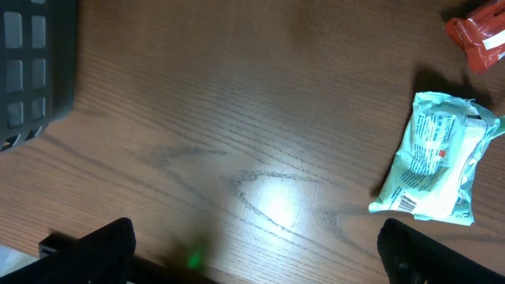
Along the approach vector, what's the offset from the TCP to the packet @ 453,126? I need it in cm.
About 10.9 cm
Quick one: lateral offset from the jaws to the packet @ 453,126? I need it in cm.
15.3 cm right
